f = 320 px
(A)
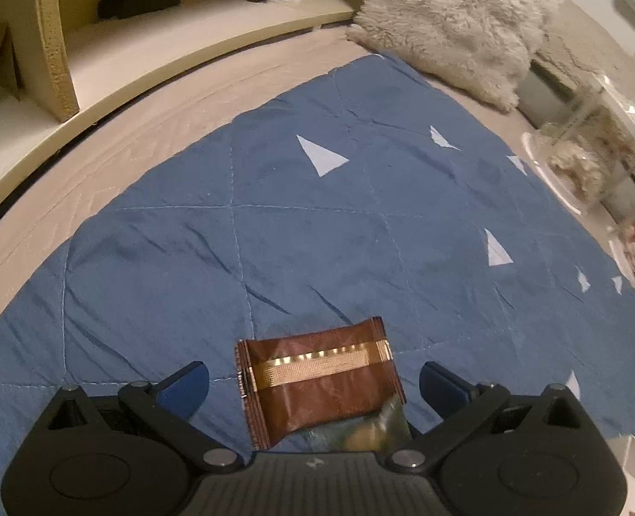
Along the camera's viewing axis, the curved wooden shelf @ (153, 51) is 23.6 cm out.
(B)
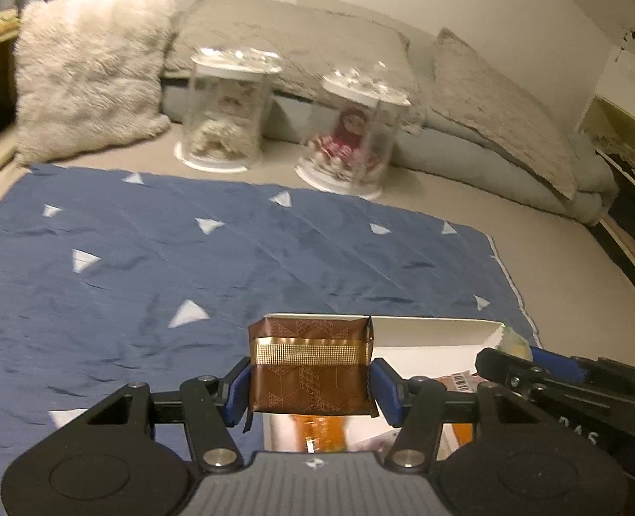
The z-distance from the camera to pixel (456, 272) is 52.3 cm.
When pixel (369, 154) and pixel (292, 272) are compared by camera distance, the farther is pixel (369, 154).
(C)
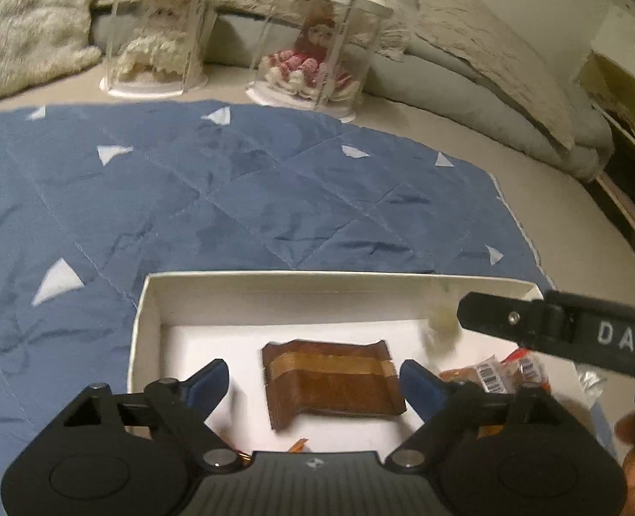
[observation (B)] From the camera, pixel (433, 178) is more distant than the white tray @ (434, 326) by 51.5 cm.
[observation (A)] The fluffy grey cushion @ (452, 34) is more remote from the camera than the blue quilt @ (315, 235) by 15.2 cm.
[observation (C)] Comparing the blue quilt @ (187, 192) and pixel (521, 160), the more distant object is pixel (521, 160).
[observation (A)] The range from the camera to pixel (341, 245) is 20.7 cm.
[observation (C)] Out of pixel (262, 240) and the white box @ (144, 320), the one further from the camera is pixel (262, 240).
